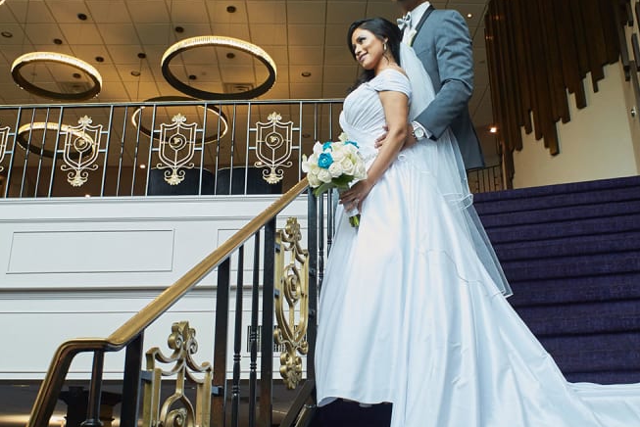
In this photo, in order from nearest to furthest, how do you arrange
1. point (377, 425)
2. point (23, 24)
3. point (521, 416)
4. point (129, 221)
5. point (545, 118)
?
point (521, 416), point (377, 425), point (129, 221), point (545, 118), point (23, 24)

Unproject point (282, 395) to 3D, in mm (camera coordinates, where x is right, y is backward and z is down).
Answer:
(-435, -7862, 2145)

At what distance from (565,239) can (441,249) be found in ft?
6.98

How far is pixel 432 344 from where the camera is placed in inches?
83.4

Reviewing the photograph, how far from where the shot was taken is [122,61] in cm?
1244

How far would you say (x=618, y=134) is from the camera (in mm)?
7814

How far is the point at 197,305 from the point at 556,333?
325 centimetres

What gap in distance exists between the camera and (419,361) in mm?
2089

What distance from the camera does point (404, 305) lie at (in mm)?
2283

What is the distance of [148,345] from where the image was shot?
5675 millimetres

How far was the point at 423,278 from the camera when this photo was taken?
90.6 inches

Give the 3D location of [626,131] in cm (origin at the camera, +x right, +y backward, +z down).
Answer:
(362, -778, -96)

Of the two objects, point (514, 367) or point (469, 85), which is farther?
point (469, 85)

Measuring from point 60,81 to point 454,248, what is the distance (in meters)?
10.9

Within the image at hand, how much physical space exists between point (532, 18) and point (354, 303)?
26.1ft

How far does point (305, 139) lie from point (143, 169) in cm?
483

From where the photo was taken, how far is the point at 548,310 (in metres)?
3.29

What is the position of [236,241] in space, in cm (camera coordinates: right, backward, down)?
(-27, -217, 9)

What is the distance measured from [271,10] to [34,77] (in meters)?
4.32

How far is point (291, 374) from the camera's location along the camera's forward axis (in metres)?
2.71

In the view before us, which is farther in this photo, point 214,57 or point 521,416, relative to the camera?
point 214,57

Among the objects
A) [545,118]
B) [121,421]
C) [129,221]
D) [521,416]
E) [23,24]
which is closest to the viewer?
[121,421]
